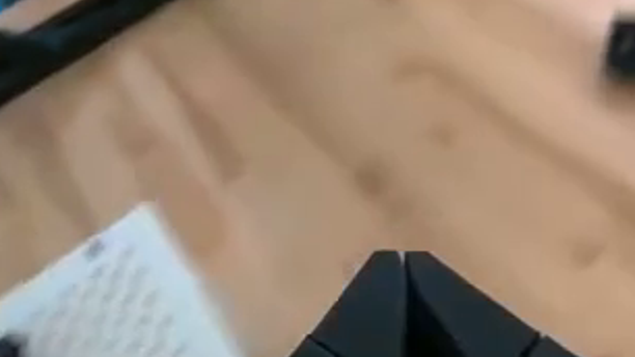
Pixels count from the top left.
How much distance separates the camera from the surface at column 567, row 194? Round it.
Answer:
about 18 inches
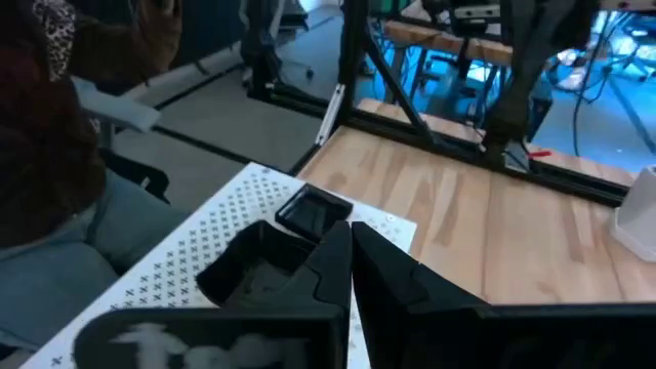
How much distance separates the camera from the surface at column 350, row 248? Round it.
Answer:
about 3 inches
